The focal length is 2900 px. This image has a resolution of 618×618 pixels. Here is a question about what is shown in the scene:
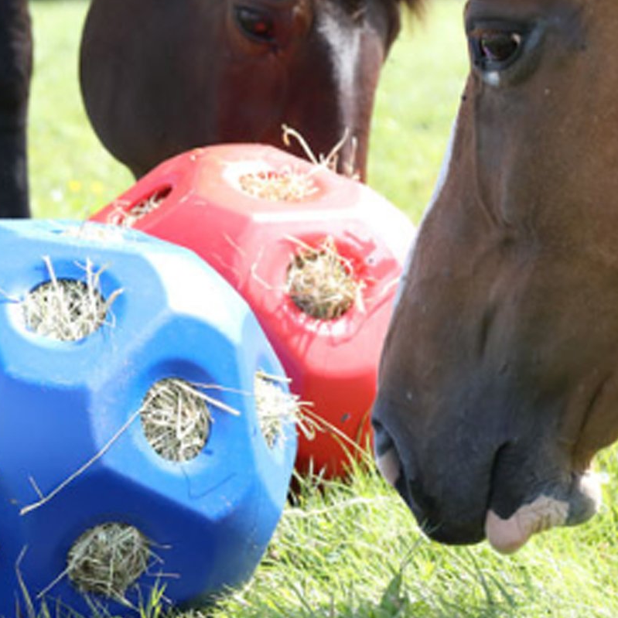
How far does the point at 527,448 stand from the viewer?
4435 millimetres

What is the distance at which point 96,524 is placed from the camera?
16.3ft

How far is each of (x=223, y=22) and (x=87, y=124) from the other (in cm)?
907

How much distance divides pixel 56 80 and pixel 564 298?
633 inches

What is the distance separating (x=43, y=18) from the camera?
2885 centimetres

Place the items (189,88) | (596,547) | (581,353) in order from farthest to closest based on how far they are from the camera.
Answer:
(189,88), (596,547), (581,353)

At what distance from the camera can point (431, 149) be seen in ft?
45.8

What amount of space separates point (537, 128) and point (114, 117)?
4019 millimetres

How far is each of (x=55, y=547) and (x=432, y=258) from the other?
0.86 metres

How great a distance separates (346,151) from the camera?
7.36m

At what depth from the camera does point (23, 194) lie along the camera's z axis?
8599 mm

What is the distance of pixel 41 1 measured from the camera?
38.8 meters

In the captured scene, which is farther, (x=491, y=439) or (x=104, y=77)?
(x=104, y=77)

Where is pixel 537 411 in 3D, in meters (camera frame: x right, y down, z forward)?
(0.35, 0.16, 4.40)

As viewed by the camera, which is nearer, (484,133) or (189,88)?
(484,133)

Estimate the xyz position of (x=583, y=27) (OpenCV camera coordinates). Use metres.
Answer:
(0.39, -0.40, 4.16)

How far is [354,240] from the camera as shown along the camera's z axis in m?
6.25

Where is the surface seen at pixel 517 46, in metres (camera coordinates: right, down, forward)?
(0.30, -0.38, 4.25)

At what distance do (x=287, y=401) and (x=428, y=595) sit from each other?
550 millimetres

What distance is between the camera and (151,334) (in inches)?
197

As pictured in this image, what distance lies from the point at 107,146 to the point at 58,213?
269 centimetres

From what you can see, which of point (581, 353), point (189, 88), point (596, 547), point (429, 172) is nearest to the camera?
point (581, 353)

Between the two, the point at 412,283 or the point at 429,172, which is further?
the point at 429,172
